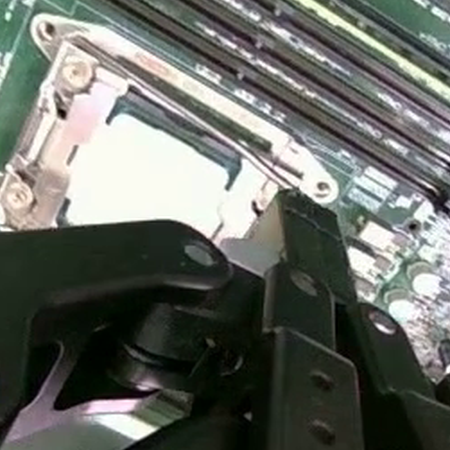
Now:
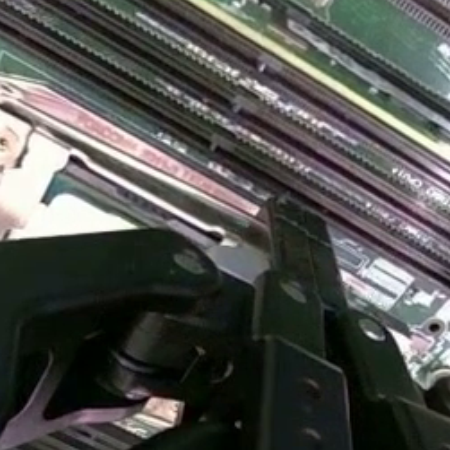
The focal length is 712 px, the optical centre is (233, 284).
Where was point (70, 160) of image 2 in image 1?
[128, 88]
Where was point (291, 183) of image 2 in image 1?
[300, 106]
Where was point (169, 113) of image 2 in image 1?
[207, 49]
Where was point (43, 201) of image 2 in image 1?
[106, 121]
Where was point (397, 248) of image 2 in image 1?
[382, 157]
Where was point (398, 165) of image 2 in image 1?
[383, 91]
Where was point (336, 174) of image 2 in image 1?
[335, 98]
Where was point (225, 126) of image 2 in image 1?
[249, 61]
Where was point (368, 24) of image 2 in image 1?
out of view
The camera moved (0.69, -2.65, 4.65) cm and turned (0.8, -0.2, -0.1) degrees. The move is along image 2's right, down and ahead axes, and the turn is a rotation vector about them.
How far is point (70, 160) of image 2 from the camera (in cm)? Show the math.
Match in image 1: (128, 88)
Lens distortion: small
With the camera's turn undone = (128, 88) rotated by (-0.8, 0.2, 0.1) degrees = (131, 99)
Shift in x = 131 - 70 = 61 px
Pixels from centre = 131 - 233 = -102 px
Depth = (focal length · move right - pixels from centre · move ahead) / shift = (712 · 0.69 - (-102) · 4.65) / 61 = (491.28 - (-474.3)) / 61 = 965.58 / 61 = 15.8 cm
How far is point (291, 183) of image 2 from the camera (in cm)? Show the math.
Match in image 1: (300, 106)
Lens distortion: small
With the camera's turn undone = (300, 106) rotated by (-0.8, 0.2, 0.1) degrees = (303, 117)
Shift in y = 117 - 183 = -66 px
Pixels from centre = 117 - 284 = -167 px
Depth = (focal length · move down - pixels from centre · move ahead) / shift = (712 · (-2.65) - (-167) · 4.65) / (-66) = (-1886.8 - (-776.55)) / (-66) = -1110.25 / (-66) = 16.8 cm
